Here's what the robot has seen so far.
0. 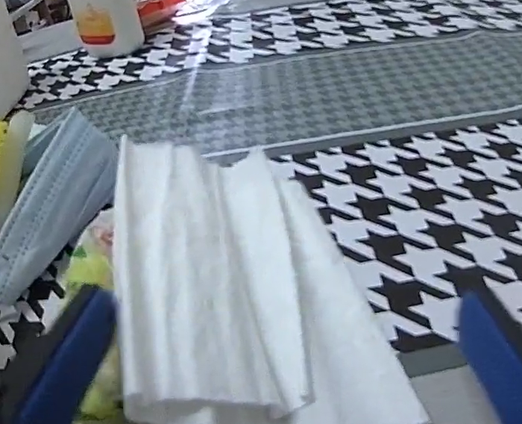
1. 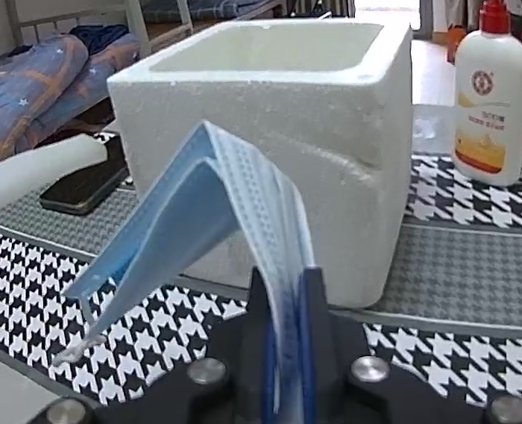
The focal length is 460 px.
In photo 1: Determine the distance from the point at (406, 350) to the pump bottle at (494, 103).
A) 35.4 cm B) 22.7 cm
B
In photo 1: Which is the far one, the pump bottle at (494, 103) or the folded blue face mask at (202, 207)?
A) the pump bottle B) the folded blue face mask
A
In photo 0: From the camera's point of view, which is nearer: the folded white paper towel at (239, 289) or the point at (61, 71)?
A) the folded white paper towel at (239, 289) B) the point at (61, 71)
A
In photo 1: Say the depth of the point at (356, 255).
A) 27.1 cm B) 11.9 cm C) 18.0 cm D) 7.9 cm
A
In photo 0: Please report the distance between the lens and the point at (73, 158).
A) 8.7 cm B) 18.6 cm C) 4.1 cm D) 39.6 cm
B
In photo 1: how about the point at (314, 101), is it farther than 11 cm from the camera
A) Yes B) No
A
